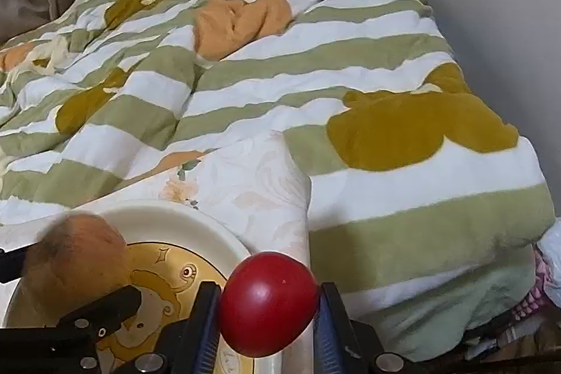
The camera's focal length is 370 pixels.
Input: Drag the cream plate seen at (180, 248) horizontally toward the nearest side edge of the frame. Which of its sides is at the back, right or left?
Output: right
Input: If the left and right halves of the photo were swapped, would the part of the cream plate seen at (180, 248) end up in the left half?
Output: no
